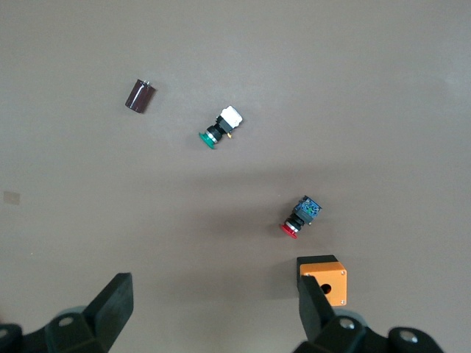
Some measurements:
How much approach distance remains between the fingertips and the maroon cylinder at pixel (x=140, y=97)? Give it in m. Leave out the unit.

0.345

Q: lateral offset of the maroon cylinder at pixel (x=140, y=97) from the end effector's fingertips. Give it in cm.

15.3 left

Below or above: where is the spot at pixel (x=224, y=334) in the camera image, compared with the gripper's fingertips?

below

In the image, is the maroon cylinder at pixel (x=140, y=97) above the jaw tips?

yes

